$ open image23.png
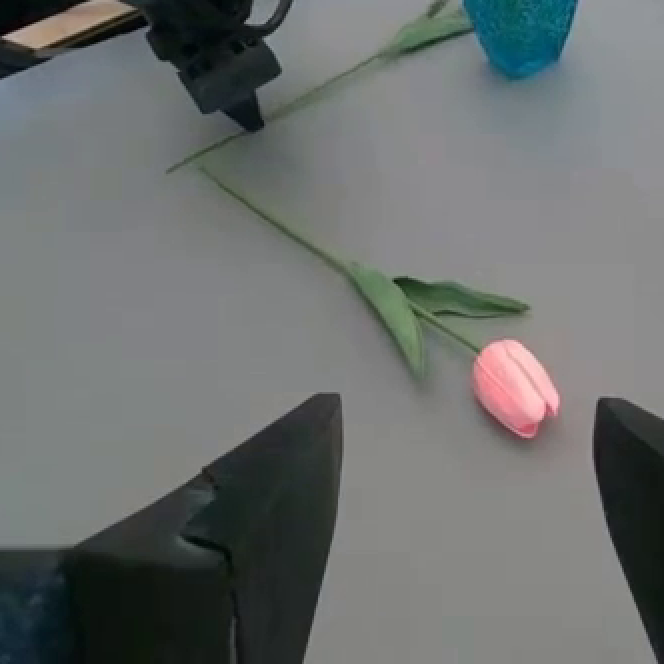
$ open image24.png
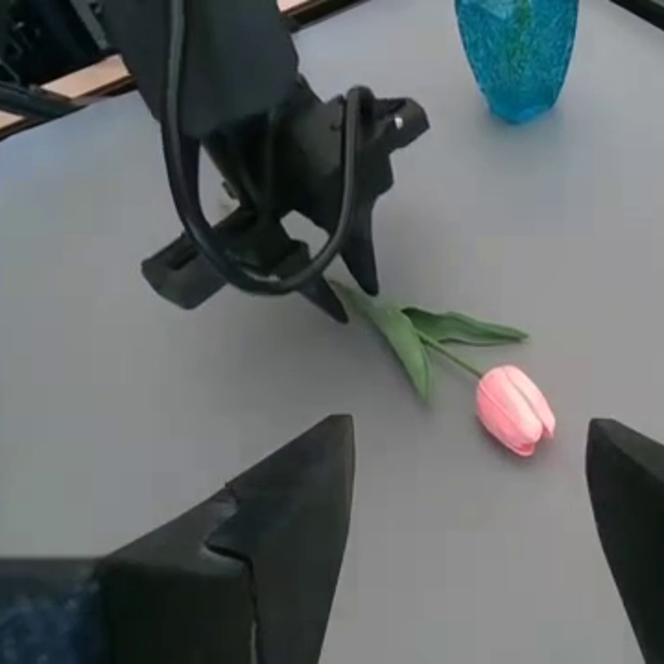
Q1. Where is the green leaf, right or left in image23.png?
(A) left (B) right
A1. B

